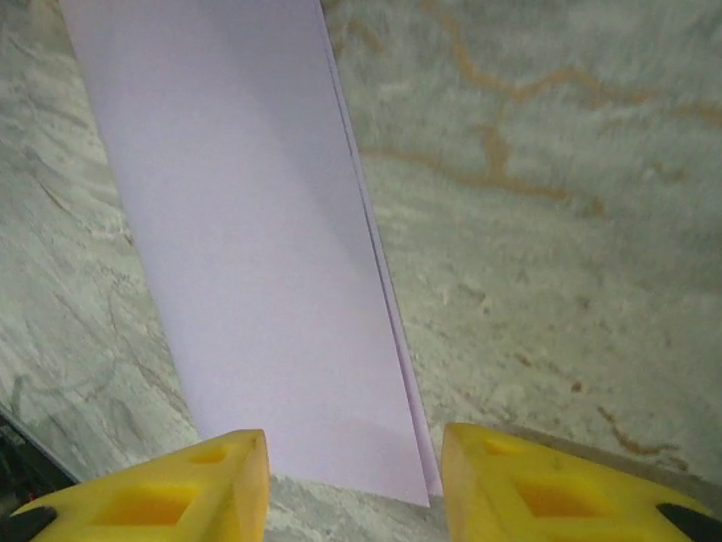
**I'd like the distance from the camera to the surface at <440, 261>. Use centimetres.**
9.6 cm

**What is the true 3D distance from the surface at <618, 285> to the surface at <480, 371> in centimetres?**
3.2 cm

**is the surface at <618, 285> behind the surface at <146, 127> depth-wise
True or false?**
False

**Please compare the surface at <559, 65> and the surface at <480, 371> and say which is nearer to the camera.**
The surface at <559, 65>

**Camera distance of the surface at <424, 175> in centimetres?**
9.2 cm

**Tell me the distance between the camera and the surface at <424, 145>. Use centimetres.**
9.0 cm

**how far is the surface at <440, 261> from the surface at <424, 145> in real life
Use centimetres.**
2.1 cm

